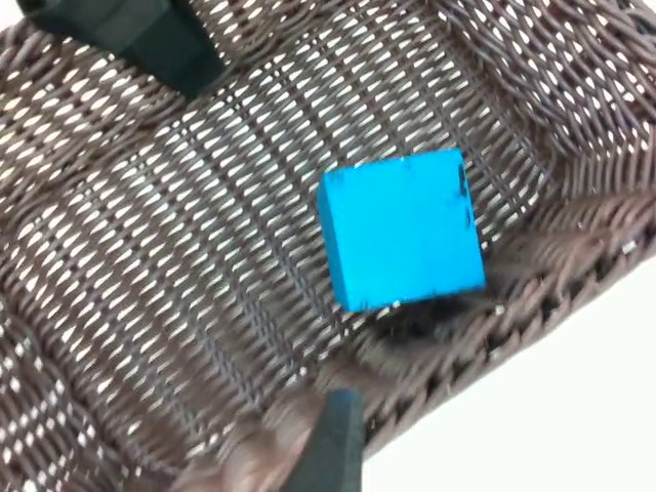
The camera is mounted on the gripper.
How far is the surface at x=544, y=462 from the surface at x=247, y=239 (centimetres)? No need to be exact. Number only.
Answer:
20
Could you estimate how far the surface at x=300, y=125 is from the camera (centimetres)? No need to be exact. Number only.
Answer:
31
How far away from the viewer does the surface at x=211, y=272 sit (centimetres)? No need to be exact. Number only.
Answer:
30
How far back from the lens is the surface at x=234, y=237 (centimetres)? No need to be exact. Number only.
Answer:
30
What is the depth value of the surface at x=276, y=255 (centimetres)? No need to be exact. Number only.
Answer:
30
